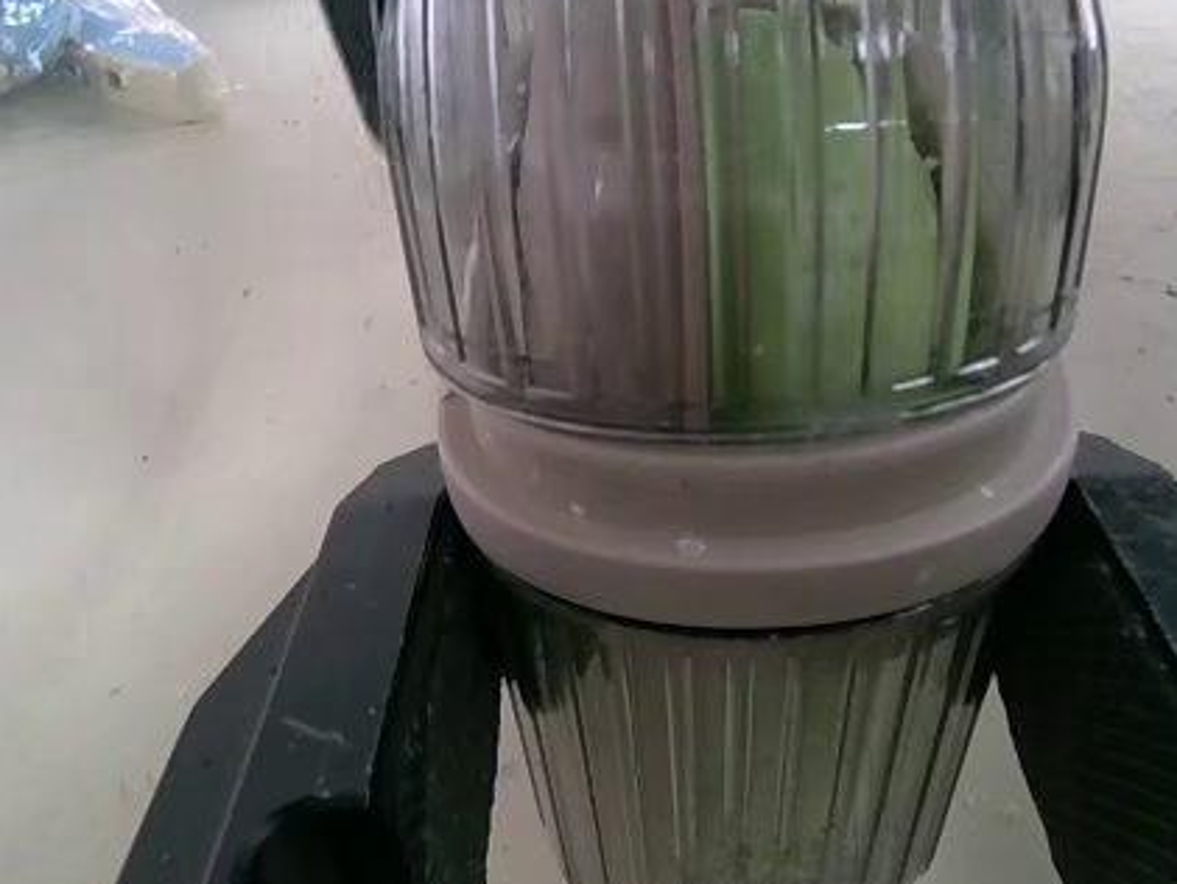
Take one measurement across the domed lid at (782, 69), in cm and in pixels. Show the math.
Physical size ≈ 4.2 cm
Edge pixels: (384, 58), (1103, 79)
Apparent size = √((1103 − 384)² + (79 − 58)²) = 719 px
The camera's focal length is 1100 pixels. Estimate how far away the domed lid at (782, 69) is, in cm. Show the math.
Depth = focal length × physical size / apparent size = 1100 × 4.2 / 719 = 6.4 cm
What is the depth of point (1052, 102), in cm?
6.1
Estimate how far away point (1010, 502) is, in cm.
6.5
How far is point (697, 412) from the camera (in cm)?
6.2
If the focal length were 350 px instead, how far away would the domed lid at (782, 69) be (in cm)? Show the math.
Depth = focal length × physical size / apparent size = 350 × 4.2 / 719 = 2.0 cm
